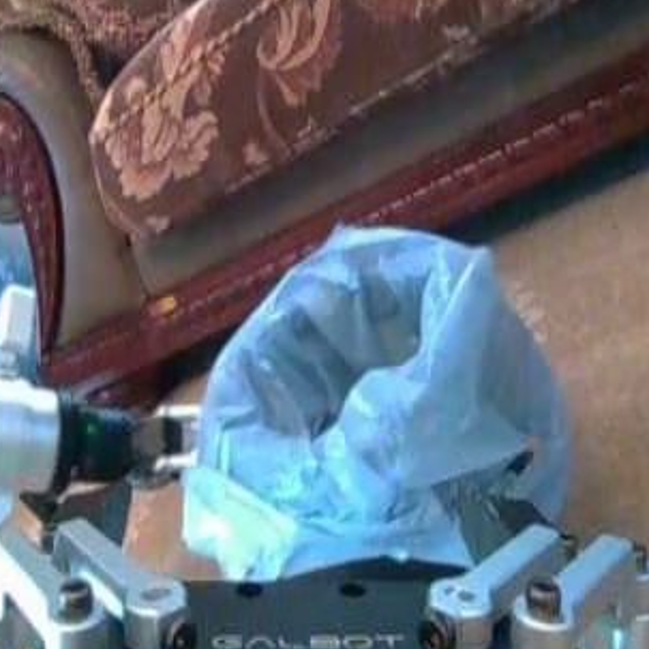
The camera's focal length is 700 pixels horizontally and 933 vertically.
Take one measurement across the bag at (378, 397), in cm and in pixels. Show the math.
Real span ~ 25.8 cm
Edge pixels: (199, 414), (555, 381)
Span in the image = sqrt((555 - 199)**2 + (414 - 381)**2) = 358 px
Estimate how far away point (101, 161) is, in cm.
114.0
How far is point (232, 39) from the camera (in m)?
1.035
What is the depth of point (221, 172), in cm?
107.9
